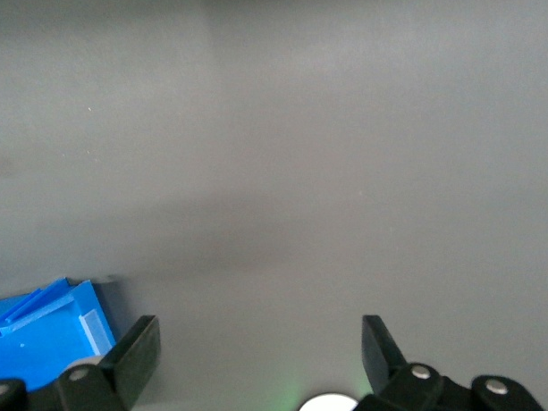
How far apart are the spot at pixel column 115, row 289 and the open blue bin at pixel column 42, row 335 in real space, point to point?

19.2 cm

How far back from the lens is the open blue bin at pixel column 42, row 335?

68.4 cm

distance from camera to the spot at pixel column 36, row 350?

69.6 cm

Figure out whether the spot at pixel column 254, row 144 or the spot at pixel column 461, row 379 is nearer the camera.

the spot at pixel column 254, row 144

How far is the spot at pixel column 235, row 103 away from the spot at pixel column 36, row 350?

63.8 cm

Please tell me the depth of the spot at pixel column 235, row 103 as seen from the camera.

53.7 cm

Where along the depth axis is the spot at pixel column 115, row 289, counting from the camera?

65.1 cm

